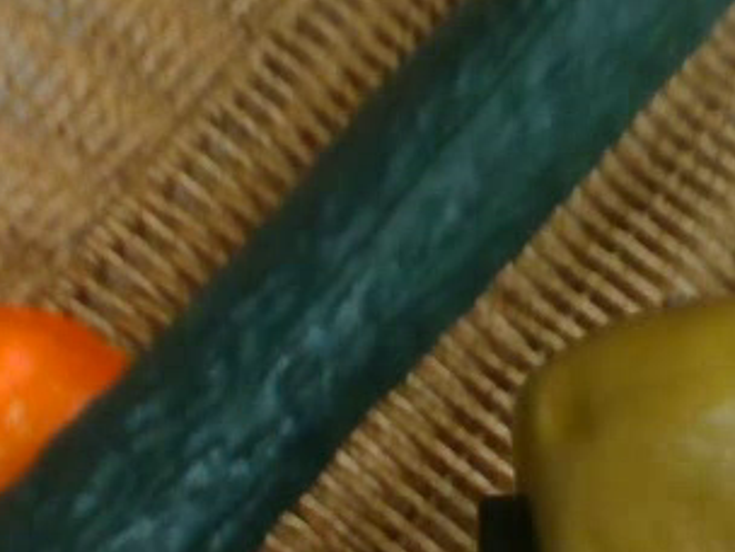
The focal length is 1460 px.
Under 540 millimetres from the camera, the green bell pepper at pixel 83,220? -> No green bell pepper in view, so I can't say.
Given 200 millimetres, is point 724,73 nearer the camera than that? -> nope
